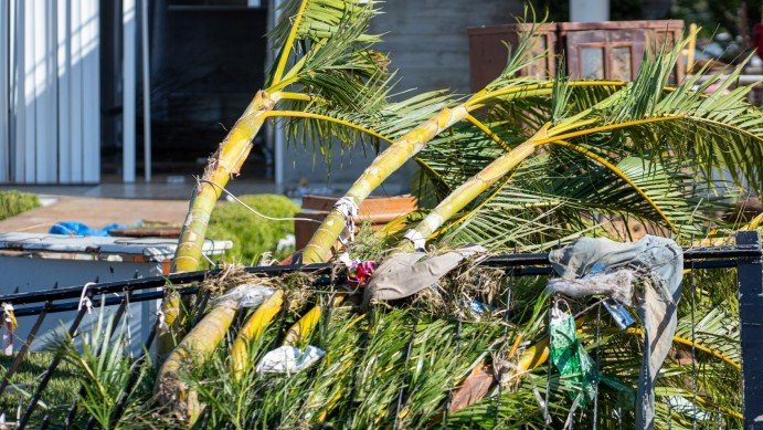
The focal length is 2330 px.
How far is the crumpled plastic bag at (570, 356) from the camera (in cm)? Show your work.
Edges: (552, 307), (590, 402)
True size ≈ 34.0 cm
Apparent size = √((590 - 552)² + (402 - 307)²) = 102 px
Distance from the camera = focal length · true size / apparent size = 2330 · 34.0 / 102 = 776.7 cm
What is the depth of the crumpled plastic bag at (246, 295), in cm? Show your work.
Edges: (217, 299), (273, 293)
True size ≈ 18.4 cm
Apparent size = √((273 - 217)² + (299 - 293)²) = 56 px
Distance from the camera = focal length · true size / apparent size = 2330 · 18.4 / 56 = 765.6 cm
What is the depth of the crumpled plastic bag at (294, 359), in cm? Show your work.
Edges: (259, 360), (319, 359)
True size ≈ 18.4 cm
Apparent size = √((319 - 259)² + (360 - 359)²) = 60 px
Distance from the camera = focal length · true size / apparent size = 2330 · 18.4 / 60 = 714.5 cm
